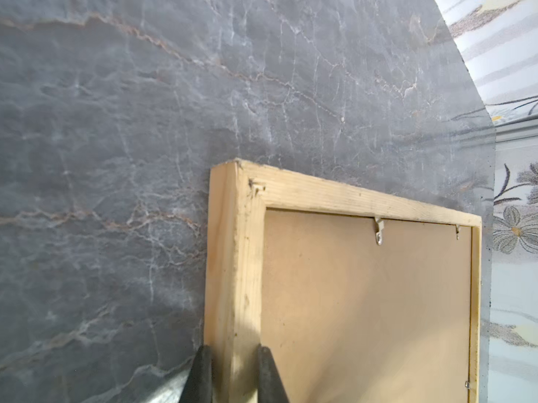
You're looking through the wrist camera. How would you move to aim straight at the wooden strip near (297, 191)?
Right: 2.9 centimeters; up: 4.8 centimeters
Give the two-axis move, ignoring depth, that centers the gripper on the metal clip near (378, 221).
Right: 10.0 centimeters; up: 0.9 centimeters
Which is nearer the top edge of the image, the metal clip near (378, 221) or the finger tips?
The metal clip near (378, 221)
